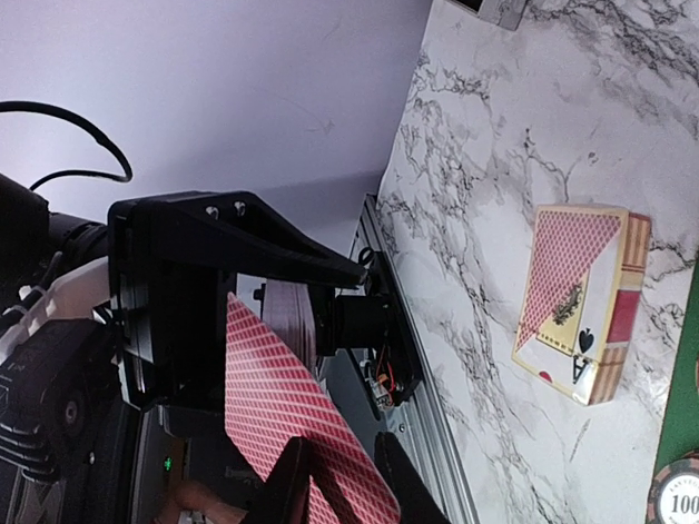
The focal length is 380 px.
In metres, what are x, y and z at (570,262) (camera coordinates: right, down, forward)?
(0.108, 0.000, 0.167)

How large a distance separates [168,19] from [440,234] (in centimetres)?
40.7

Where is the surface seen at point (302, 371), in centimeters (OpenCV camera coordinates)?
(-1.2, 2.8, 9.7)

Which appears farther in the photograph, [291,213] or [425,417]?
[291,213]

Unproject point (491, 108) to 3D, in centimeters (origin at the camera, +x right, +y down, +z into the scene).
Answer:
(11.2, -12.0, 27.2)

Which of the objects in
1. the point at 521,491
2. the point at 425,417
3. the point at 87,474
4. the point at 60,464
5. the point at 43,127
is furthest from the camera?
the point at 87,474

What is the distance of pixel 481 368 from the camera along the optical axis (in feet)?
0.877

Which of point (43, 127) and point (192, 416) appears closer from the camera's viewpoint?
point (192, 416)

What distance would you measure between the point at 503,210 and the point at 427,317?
0.469 feet

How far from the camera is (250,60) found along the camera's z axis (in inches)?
16.94

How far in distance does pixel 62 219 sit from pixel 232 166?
0.371m

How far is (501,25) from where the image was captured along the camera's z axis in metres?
0.230

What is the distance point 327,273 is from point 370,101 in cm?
42.3

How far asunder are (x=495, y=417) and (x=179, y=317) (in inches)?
8.39

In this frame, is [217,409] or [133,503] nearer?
[217,409]

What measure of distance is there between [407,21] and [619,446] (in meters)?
0.489

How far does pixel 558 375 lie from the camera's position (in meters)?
0.166

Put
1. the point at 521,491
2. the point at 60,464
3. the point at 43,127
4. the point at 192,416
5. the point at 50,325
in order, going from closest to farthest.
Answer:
the point at 60,464, the point at 50,325, the point at 192,416, the point at 521,491, the point at 43,127

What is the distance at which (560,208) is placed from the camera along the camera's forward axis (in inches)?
6.96

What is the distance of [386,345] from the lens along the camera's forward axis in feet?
1.396

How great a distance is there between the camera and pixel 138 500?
3452 mm

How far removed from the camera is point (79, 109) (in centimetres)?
41.4

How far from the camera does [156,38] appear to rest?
1.245 ft
